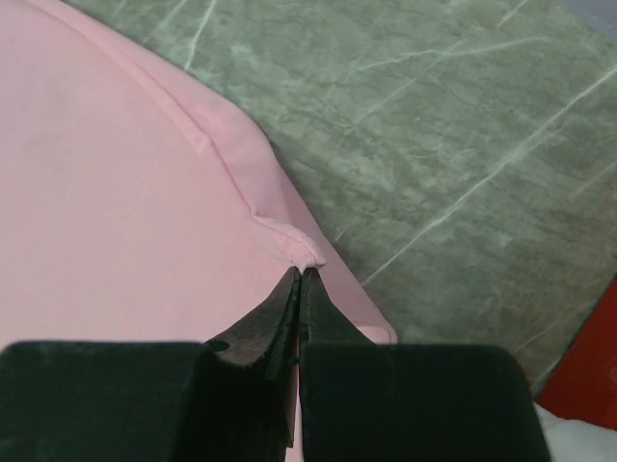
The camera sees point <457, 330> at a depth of 9 inches.
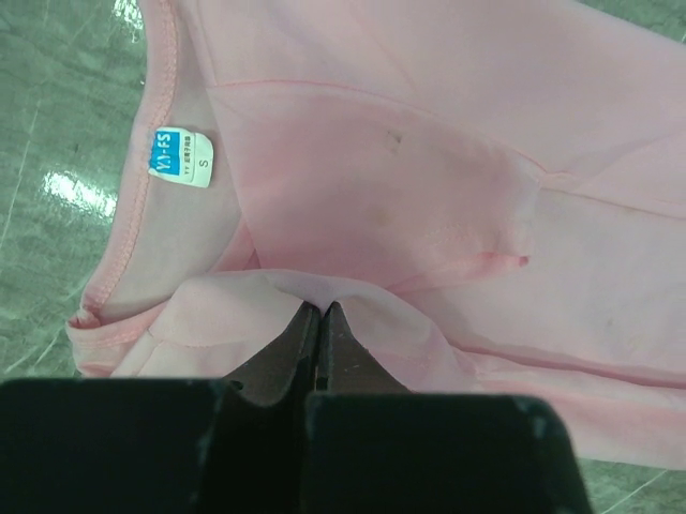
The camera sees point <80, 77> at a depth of 7 inches.
